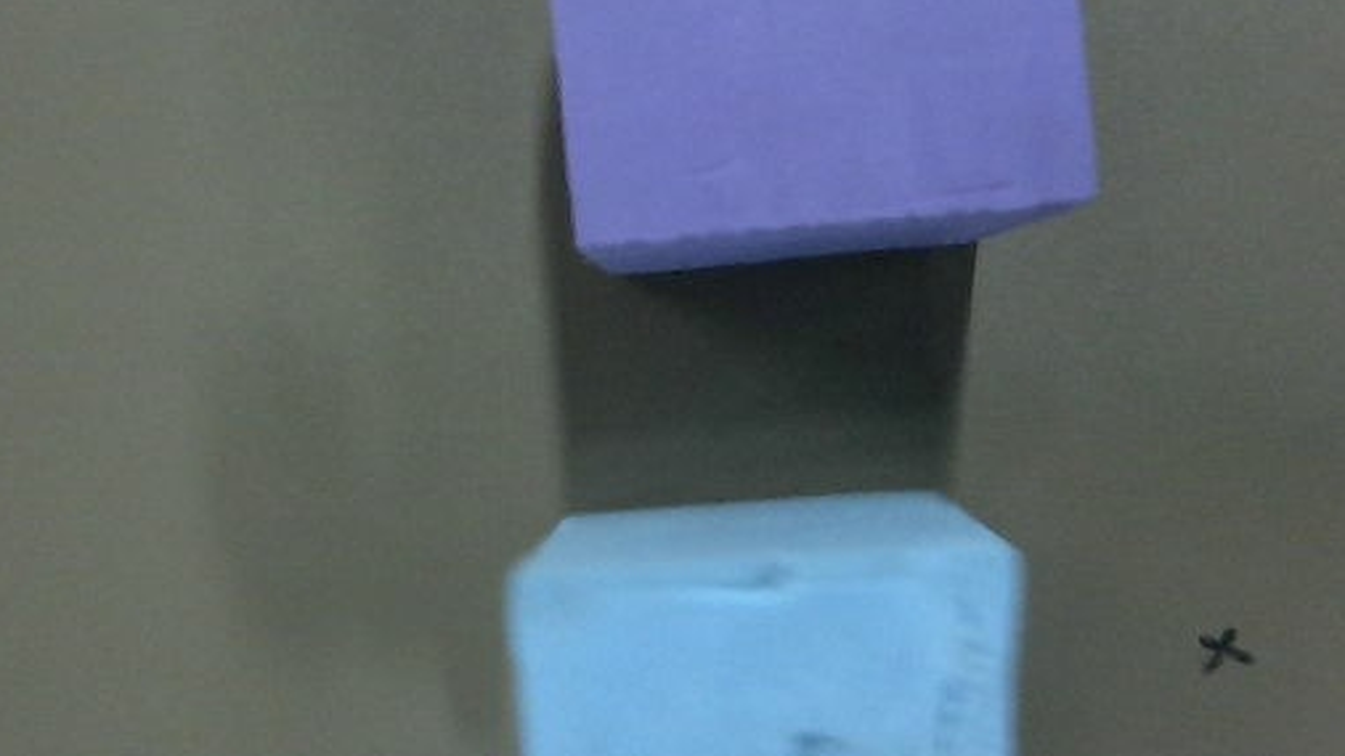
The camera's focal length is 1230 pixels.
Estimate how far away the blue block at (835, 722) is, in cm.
13.7
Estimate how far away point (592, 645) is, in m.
0.138
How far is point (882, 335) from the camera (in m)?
0.197
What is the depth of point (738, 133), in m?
0.138
